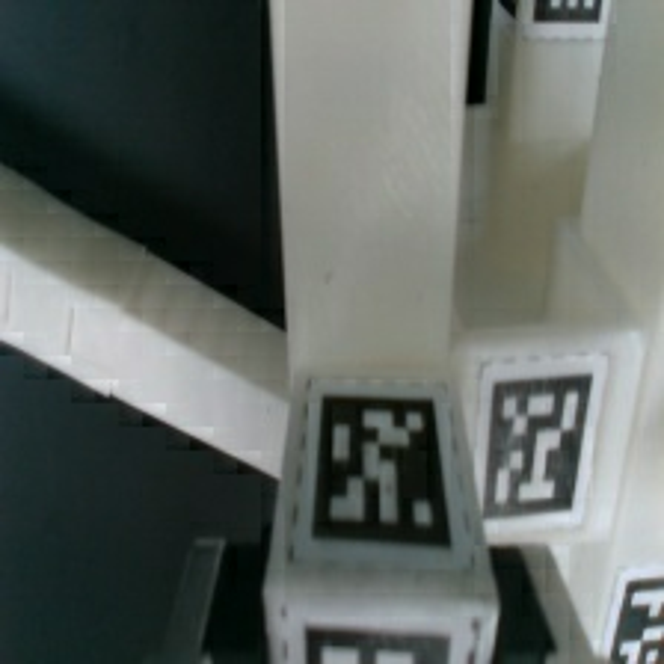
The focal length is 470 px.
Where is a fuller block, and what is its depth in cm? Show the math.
Pixel: (377, 552)
Opposite edges: (277, 521), (478, 521)
Size in pixels = 478 - 277 = 201 px
Actual size ≈ 2.8 cm
Depth = focal length * actual size / size in pixels = 470 * 2.8 / 201 = 6.5 cm
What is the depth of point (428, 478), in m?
0.070
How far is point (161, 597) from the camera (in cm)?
23.7
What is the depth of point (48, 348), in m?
0.163
